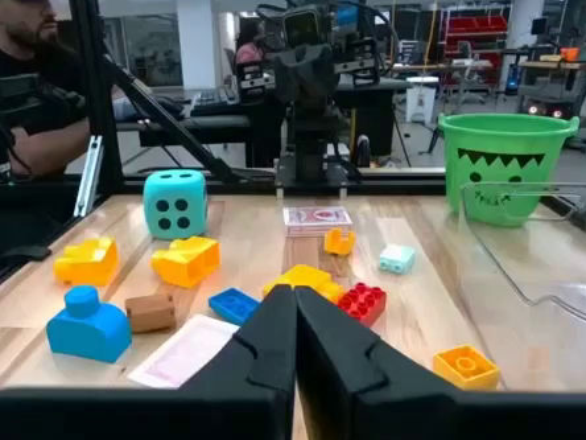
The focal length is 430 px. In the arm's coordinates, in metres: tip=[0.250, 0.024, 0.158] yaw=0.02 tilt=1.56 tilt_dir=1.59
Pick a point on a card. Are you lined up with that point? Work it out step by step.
Card: at (195, 344)
Where the gripper would land if lowered straight down: below the image
Offset right in the image: about -0.063 m
Offset up in the image: about 0.197 m
Image right, in the arm's axes = (cos(yaw), sin(yaw)) = (cos(0.02), sin(0.02)) = (1.000, 0.020)
Image up, in the arm's axes = (-sin(yaw), cos(yaw)) = (-0.020, 1.000)
Move = offset right * image right + offset up * image up = -0.063 * (1.000, 0.020) + 0.197 * (-0.020, 1.000) = (-0.067, 0.196) m
New position = tip + move = (0.250, 0.024) + (-0.067, 0.196) = (0.183, 0.220) m
Distance to move = sqrt((-0.067)^2 + 0.196^2) = 0.207 m
Lined up (within 0.02 m)? 0.207 >= 0.02, so no
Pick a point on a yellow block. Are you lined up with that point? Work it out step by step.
Yellow block: at (85, 266)
Where the gripper would land if lowered straight down: below the image
Offset right in the image: about -0.201 m
Offset up in the image: about 0.328 m
Image right, in the arm's axes = (cos(yaw), sin(yaw)) = (cos(0.02), sin(0.02)) = (1.000, 0.020)
Image up, in the arm's axes = (-sin(yaw), cos(yaw)) = (-0.020, 1.000)
Move = offset right * image right + offset up * image up = -0.201 * (1.000, 0.020) + 0.328 * (-0.020, 1.000) = (-0.208, 0.324) m
New position = tip + move = (0.250, 0.024) + (-0.208, 0.324) = (0.042, 0.348) m
Distance to move = sqrt((-0.208)^2 + 0.324^2) = 0.385 m
Lined up (within 0.02 m)? 0.385 >= 0.02, so no
